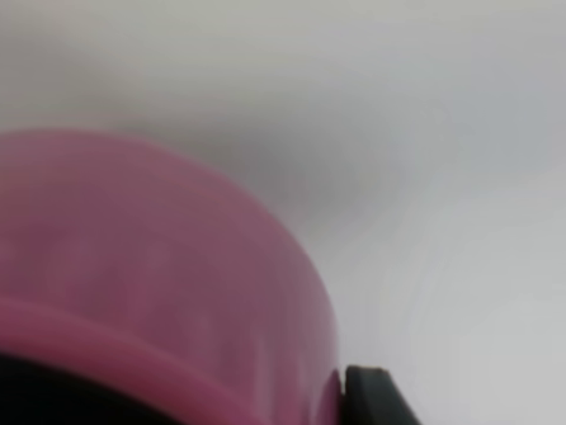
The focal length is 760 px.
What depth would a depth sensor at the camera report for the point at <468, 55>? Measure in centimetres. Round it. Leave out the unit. 18
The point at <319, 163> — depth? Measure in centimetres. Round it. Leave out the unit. 18
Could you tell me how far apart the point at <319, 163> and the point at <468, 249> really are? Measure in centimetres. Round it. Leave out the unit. 4
